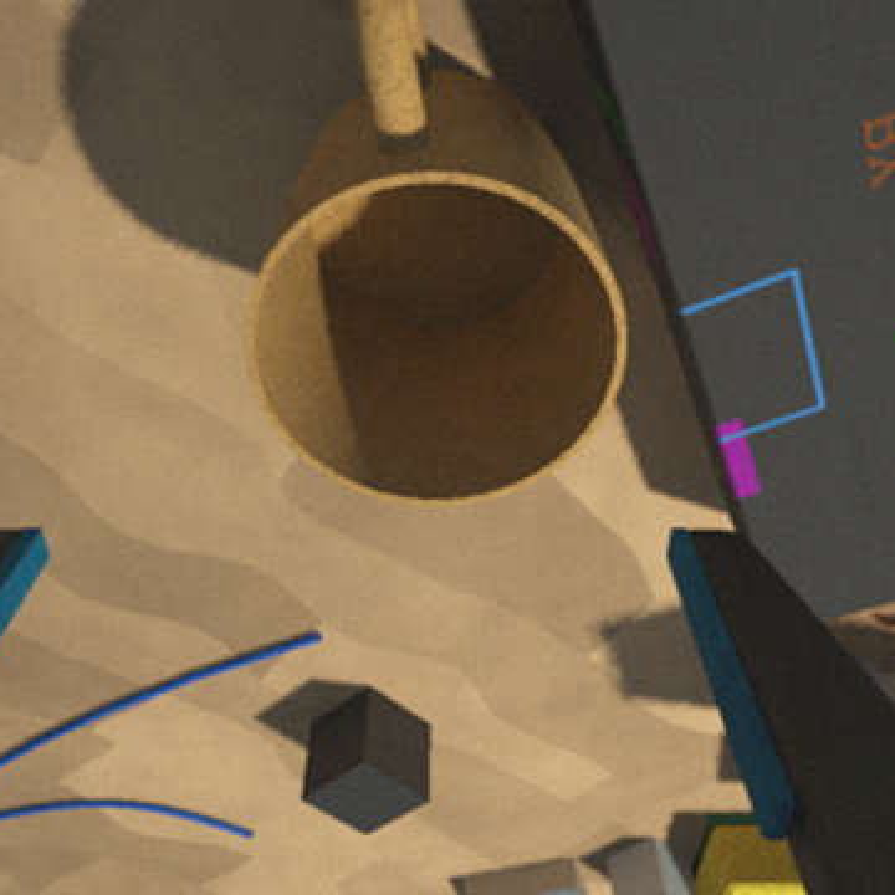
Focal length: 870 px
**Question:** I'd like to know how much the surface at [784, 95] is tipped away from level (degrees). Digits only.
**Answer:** 0

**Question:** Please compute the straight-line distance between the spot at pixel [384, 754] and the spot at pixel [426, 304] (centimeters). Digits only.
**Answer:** 19

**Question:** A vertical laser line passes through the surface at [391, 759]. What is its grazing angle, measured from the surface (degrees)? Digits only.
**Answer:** 1

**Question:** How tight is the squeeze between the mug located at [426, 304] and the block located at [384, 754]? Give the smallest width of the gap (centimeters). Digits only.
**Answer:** 17

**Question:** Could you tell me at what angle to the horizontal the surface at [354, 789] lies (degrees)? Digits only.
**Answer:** 0

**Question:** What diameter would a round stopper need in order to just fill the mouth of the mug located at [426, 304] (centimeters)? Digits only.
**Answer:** 7

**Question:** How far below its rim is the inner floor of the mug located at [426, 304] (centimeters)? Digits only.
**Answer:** 8

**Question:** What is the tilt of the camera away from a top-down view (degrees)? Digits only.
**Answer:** 36

